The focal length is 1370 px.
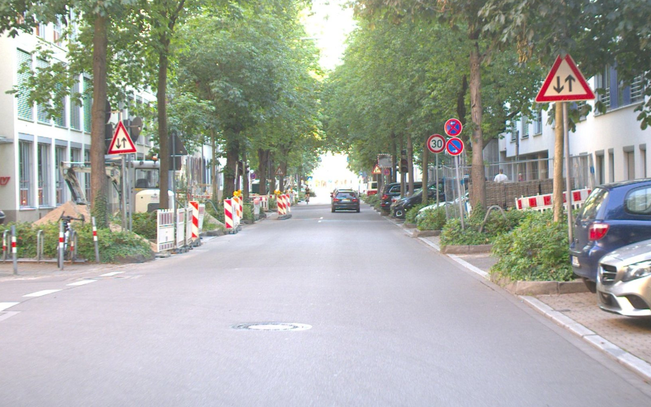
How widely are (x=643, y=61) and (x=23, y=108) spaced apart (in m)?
30.1

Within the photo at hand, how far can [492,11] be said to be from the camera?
19093 millimetres

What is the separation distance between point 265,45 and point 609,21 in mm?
34146

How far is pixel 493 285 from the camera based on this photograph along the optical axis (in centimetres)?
2097

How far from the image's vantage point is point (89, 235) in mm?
29387

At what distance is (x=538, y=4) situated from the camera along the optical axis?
59.0 feet

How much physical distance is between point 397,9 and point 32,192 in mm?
29557

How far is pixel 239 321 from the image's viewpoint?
1480cm

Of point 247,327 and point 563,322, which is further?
point 563,322

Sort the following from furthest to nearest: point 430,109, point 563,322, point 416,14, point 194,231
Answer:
point 430,109 → point 194,231 → point 416,14 → point 563,322

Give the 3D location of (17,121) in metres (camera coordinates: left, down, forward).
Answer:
(10.65, -2.80, 47.53)

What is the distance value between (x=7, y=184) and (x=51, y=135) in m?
4.27

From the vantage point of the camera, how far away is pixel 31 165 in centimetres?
4792

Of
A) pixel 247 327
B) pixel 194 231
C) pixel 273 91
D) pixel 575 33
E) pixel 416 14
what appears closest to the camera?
pixel 247 327

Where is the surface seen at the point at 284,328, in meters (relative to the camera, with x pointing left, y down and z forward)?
(0.43, 1.28, 14.26)

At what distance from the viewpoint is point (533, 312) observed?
16576 mm

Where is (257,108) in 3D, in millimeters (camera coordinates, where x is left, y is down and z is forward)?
(2902, -4018, 58380)

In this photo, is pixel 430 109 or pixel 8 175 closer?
pixel 8 175

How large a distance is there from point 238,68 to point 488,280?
35.6 m

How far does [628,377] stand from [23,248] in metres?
16.3

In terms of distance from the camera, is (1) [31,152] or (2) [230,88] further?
(2) [230,88]

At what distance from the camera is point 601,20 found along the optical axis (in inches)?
795

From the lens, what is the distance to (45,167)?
166 feet
